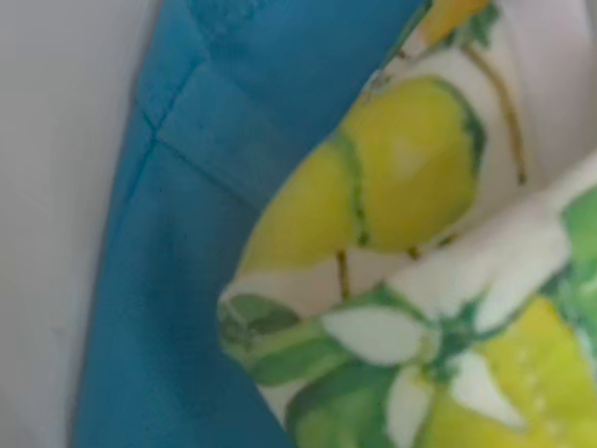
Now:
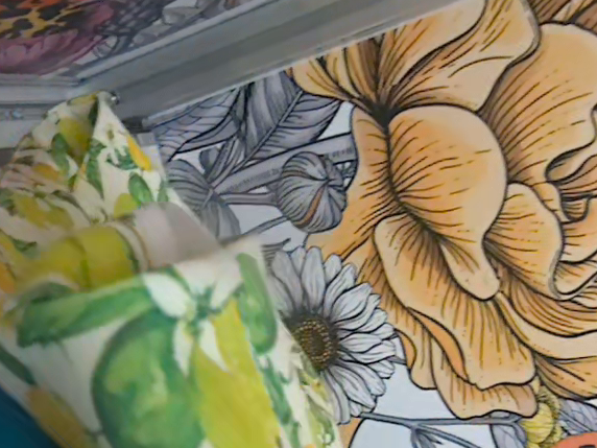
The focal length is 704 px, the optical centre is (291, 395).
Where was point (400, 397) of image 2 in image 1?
out of view
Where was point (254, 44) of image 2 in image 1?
out of view
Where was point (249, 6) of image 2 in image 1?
out of view
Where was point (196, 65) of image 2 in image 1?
out of view
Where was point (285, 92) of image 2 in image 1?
out of view
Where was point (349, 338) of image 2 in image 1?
out of view
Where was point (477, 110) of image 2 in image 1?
out of view
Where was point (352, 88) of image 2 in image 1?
out of view
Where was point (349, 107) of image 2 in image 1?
out of view
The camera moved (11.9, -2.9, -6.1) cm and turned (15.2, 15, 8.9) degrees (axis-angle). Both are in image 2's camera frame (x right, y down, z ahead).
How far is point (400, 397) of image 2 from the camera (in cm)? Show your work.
Match in image 1: out of view, so can't triangulate
Depth ≈ 51.9 cm
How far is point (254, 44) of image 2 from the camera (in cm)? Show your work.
Match in image 1: out of view, so can't triangulate
Depth ≈ 43.9 cm
